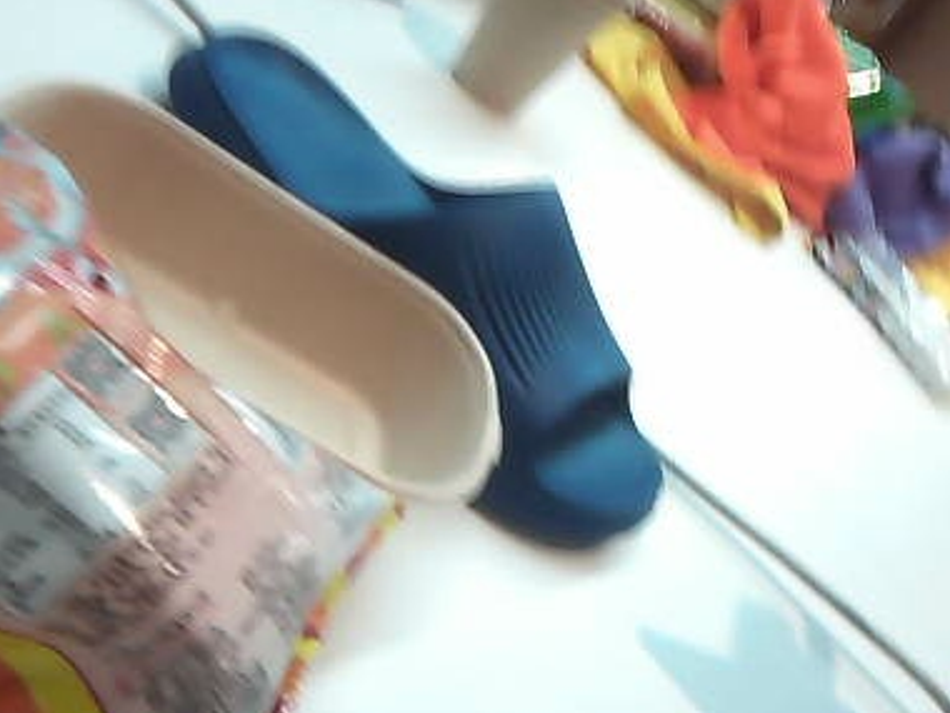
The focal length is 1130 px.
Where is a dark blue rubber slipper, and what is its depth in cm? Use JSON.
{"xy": [578, 476], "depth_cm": 44.8}
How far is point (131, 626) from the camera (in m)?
0.224
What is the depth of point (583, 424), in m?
0.458
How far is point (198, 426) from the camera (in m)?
0.243
